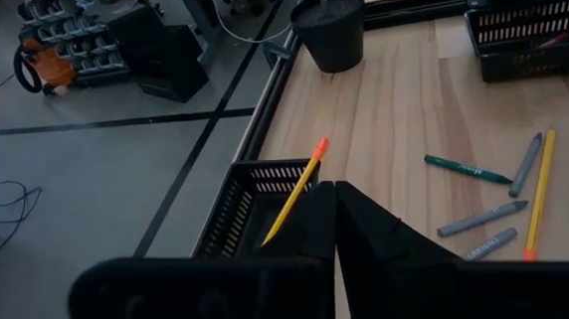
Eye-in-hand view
Looking at this frame, how far are the fingertips from the green pen? Report lengths in centimeters. Just the number.
Answer:
28.1
how far left or right do the fingers have to go to be in line with the yellow pencil seen at <548, 151>
Report lengths in centimeters.
Answer:
23.4 right
how far forward must the claw go to be level with the yellow pencil seen at <548, 151>
Report lengths in centimeters. Just the number.
Answer:
21.0
